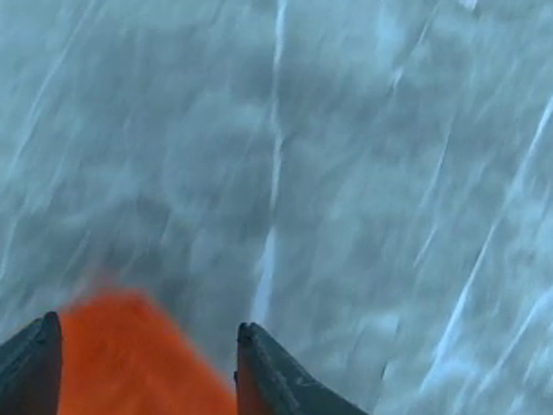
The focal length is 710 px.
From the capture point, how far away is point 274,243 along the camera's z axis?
0.621ft

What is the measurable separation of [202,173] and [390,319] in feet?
0.229

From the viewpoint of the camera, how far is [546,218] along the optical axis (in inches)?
8.69

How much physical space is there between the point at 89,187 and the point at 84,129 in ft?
0.046

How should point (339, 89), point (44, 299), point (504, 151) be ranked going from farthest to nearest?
point (504, 151), point (339, 89), point (44, 299)

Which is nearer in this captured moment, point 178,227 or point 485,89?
point 178,227

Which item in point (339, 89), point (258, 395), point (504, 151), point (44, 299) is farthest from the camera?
point (504, 151)

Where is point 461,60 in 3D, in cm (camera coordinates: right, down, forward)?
(4.9, -3.9, 20.3)

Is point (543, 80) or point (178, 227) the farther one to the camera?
point (543, 80)

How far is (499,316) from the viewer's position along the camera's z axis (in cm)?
21.9

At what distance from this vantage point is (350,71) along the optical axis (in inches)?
7.54

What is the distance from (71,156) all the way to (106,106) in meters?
0.015

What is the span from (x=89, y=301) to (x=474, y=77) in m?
0.120

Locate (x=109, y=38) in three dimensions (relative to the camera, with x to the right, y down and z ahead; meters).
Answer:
(-0.040, -0.040, 0.167)

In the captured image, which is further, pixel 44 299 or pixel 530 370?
pixel 530 370

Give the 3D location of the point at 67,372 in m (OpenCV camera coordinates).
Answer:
(-0.052, 0.041, 0.171)

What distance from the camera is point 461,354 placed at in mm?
216

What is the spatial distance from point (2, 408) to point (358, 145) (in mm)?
126

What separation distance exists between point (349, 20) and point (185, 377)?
0.332ft

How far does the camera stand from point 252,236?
18.7 cm

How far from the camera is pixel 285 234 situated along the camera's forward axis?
190mm

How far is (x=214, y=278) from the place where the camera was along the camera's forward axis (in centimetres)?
18.4

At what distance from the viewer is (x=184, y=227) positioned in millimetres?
179
